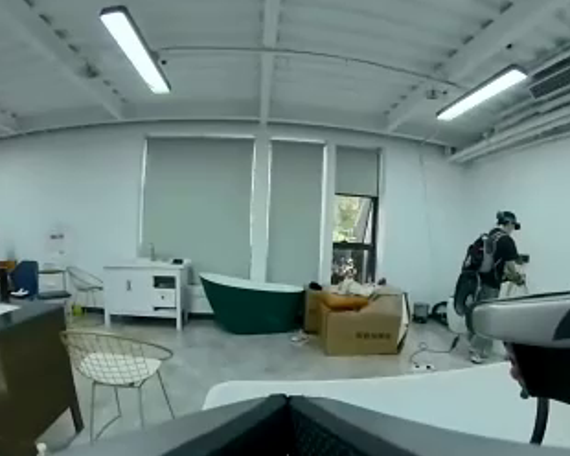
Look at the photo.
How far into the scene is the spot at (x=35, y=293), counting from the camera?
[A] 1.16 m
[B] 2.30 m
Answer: [B]
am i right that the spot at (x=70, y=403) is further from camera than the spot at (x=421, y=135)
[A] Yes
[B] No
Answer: [B]
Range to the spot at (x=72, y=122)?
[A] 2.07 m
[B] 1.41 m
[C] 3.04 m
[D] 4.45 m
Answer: [C]
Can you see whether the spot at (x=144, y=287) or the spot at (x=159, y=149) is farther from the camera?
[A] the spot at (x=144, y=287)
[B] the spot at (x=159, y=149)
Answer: [B]
